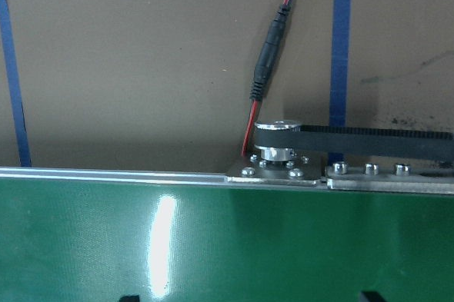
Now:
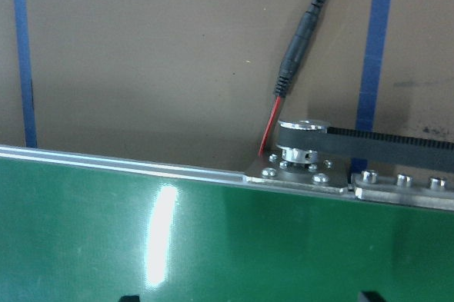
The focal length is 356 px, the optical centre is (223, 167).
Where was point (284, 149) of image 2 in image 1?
[262, 149]
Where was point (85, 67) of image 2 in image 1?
[72, 86]
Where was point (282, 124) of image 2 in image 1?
[258, 126]
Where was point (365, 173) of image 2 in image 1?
[336, 165]
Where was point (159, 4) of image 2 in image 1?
[137, 23]
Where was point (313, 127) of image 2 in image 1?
[287, 126]
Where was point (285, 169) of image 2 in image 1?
[264, 167]
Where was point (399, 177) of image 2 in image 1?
[367, 166]
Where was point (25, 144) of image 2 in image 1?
[20, 164]
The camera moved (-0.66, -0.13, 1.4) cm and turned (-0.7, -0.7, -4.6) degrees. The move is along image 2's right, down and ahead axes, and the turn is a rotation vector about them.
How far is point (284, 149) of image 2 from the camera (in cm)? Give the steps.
In image 1: (262, 149)
Lens distortion: small
With the camera's turn undone = (262, 149) rotated by (0.7, 0.7, 4.6) degrees = (268, 148)
Disparity in x = 268 - 284 = -16 px
Pixels from centre = 268 - 223 = 45 px
Depth = (focal length * move right - pixels from centre * move ahead) / disparity = (356 * (-0.66) - 45 * 1.4) / (-16) = (-234.96 - 63) / (-16) = -297.96 / (-16) = 18.6 cm
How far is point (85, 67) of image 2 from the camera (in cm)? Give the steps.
In image 1: (72, 86)
Lens distortion: small
With the camera's turn undone = (72, 86) rotated by (0.7, 0.7, 4.6) degrees = (84, 70)
Disparity in y = 70 - 67 = 3 px, too small to triangulate
Depth by eye: about 25.4 cm
